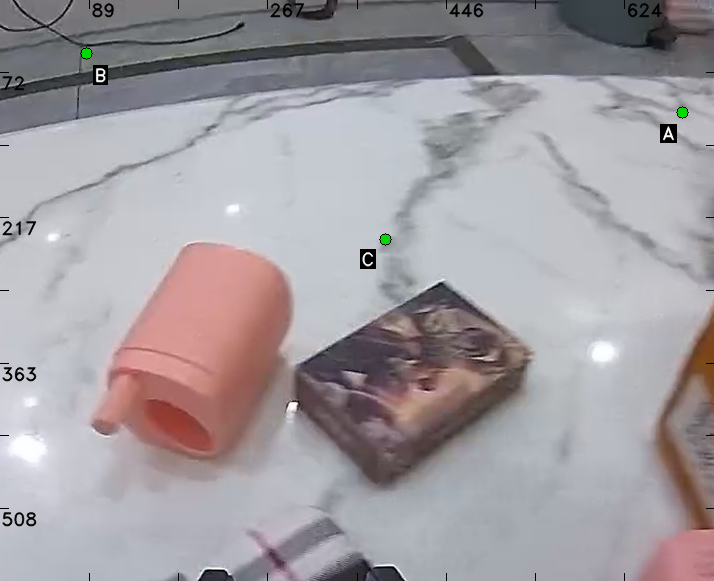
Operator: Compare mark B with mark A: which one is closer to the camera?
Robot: Mark A
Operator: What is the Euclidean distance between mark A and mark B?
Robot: Approx. 1284mm
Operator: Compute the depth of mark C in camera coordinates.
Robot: Approx. 419mm
